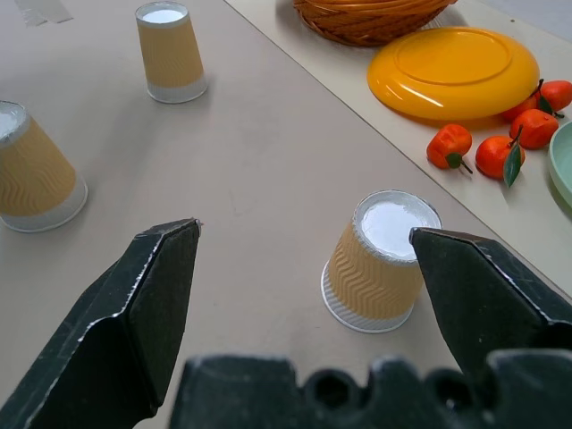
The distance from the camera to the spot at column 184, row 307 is 9 centimeters.
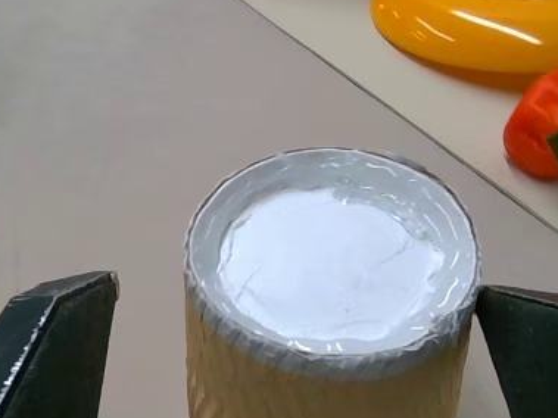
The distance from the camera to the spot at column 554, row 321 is 8 centimeters.
